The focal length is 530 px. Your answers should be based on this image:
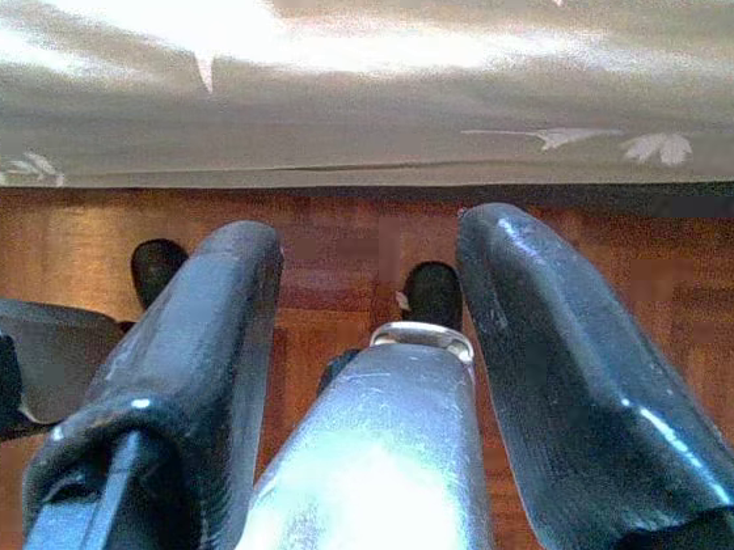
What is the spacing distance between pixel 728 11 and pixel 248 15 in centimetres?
20.7

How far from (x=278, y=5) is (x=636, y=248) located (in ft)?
2.016

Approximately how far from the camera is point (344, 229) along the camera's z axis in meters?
0.664

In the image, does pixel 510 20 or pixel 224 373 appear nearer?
pixel 224 373

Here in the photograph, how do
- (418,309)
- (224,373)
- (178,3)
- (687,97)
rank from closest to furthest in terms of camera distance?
(224,373)
(178,3)
(687,97)
(418,309)

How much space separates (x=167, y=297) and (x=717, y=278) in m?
0.806

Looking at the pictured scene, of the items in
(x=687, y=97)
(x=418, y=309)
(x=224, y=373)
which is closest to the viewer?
(x=224, y=373)

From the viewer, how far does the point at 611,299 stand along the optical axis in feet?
0.218

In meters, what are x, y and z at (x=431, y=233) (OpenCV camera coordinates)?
(0.083, -0.053, 0.677)

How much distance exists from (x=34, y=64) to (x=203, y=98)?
7.8 centimetres

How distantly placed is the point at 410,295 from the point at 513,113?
40.3 cm

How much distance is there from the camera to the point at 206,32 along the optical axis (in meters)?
0.229

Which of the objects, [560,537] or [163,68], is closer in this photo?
[560,537]

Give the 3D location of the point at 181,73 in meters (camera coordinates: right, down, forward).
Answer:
(-0.090, -0.097, 0.248)

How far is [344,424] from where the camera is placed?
0.165 m

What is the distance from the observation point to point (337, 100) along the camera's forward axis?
0.264 meters

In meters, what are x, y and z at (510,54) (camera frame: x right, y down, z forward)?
(0.065, -0.101, 0.239)

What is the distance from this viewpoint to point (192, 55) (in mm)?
239

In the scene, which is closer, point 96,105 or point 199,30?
point 199,30

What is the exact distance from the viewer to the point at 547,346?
6.5 centimetres

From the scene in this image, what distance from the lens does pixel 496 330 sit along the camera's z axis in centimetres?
8.1

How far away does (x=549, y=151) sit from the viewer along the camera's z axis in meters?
0.351

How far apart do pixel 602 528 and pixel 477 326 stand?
0.123 ft
